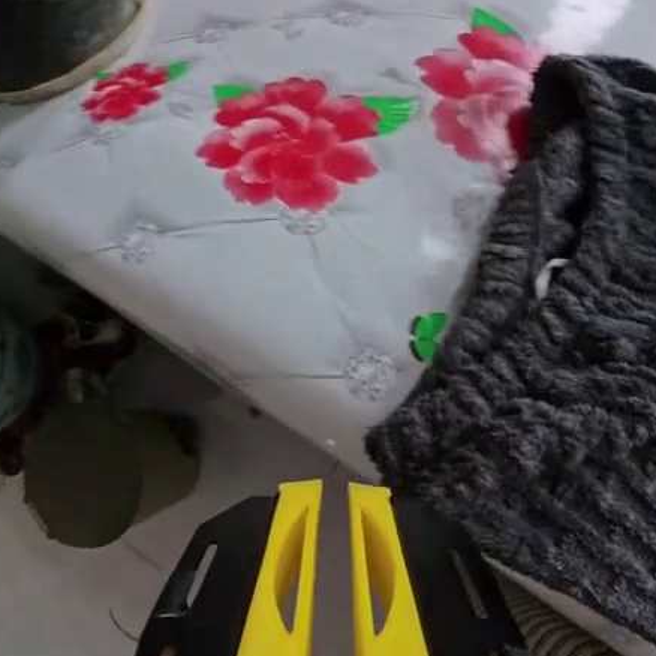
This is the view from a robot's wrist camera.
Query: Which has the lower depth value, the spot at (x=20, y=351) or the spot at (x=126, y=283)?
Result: That's the spot at (x=126, y=283).
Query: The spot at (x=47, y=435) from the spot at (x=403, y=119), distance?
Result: About 87.4 centimeters, straight-line.
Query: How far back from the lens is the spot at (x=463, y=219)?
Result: Roughly 32.3 centimeters.
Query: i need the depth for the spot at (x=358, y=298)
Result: Roughly 30.4 centimeters from the viewpoint.
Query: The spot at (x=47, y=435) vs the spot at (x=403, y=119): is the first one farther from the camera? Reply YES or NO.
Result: YES
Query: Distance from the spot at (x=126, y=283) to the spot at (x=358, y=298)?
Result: 18.4 centimeters or so.
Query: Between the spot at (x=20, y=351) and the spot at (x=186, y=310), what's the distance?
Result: It's about 62.8 centimeters.
